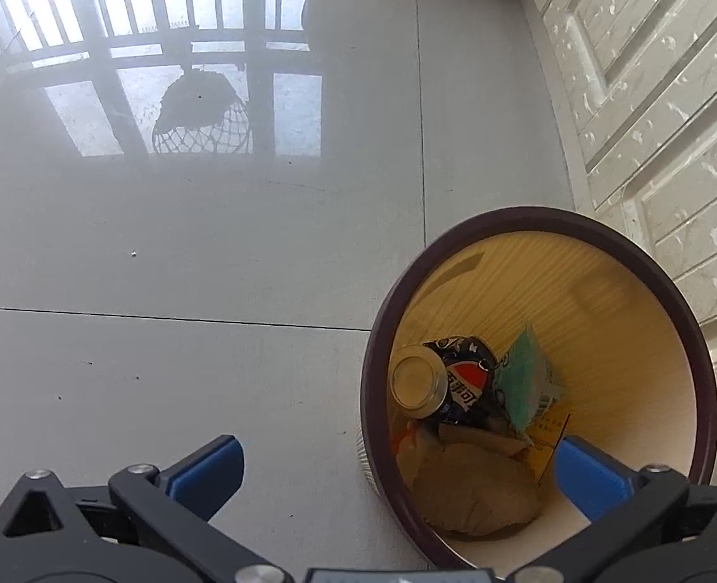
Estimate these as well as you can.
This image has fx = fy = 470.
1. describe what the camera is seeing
A gripper with blue finger pads is over a round bin with a dark rim and some trash inside, standing on a shiny grey tiled floor beside a cream panelled surface.
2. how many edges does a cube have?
12 edges
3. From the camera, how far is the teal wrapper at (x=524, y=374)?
38 cm.
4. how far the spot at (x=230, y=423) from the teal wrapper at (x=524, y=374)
29 cm.
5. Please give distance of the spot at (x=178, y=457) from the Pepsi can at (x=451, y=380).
29 cm.
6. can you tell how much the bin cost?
No, the photo doesn't show its price.
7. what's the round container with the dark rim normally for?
It's normally used for holding trash.
